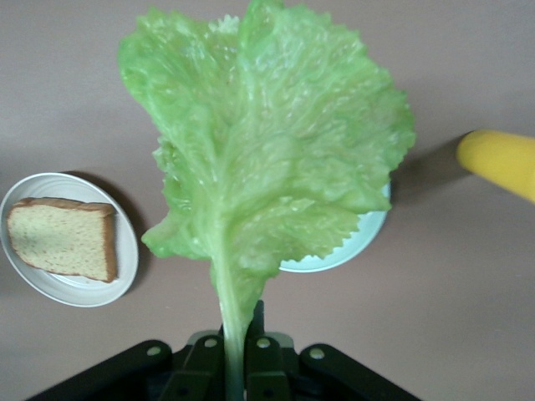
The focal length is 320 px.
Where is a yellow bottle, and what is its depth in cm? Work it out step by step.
Pixel: (498, 156)
Edge pixels: (492, 182), (516, 134)
Size in the image = sqrt((516 - 492)^2 + (182 - 134)^2) = 54 px
True size ≈ 4.8 cm
Distance = focal length * true size / size in the image = 320 * 4.8 / 54 = 28.4 cm
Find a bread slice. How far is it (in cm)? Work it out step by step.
Pixel: (60, 236)
Edge pixels: (7, 231), (114, 243)
Size in the image = sqrt((114 - 7)^2 + (243 - 231)^2) = 108 px
True size ≈ 15.1 cm
Distance = focal length * true size / size in the image = 320 * 15.1 / 108 = 44.7 cm
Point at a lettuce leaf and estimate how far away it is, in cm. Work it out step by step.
Pixel: (285, 127)
Edge pixels: (150, 248), (337, 25)
Size in the image = sqrt((337 - 150)^2 + (248 - 25)^2) = 291 px
True size ≈ 12.8 cm
Distance = focal length * true size / size in the image = 320 * 12.8 / 291 = 14.1 cm
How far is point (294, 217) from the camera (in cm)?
13.3
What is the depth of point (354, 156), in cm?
13.1
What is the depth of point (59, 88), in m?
0.398
